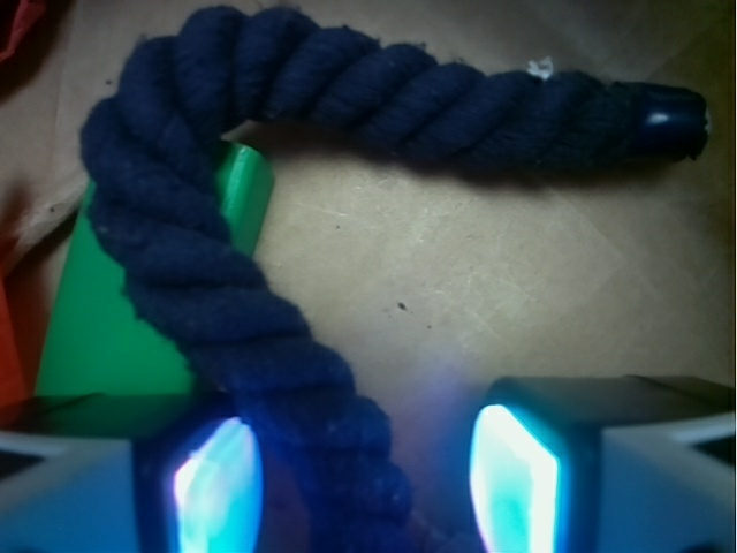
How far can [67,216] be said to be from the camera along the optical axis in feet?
0.31

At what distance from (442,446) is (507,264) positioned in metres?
0.05

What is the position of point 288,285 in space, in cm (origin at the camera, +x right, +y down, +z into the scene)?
(-1.6, 0.1, 9.5)

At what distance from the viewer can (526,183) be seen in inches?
3.66

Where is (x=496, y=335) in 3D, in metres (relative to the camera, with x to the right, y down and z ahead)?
(0.036, 0.013, 0.092)

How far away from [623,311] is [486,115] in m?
0.06

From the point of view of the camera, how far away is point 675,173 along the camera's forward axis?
0.09 meters

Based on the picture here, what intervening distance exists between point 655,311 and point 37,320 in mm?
163

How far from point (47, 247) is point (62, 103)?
4.2 cm

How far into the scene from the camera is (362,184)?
0.10 m

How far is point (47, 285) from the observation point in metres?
0.10

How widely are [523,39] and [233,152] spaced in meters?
0.08

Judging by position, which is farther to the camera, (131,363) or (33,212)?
(33,212)

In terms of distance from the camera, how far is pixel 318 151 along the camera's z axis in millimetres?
96

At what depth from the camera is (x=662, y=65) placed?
92 mm

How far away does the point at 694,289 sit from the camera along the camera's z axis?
9.0 centimetres

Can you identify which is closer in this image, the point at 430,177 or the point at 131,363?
the point at 131,363

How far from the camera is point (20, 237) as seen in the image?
0.09 meters

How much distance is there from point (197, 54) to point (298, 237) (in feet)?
0.15

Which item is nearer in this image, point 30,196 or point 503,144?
point 503,144

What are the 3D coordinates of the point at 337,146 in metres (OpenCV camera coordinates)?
(-0.003, -0.034, 0.096)
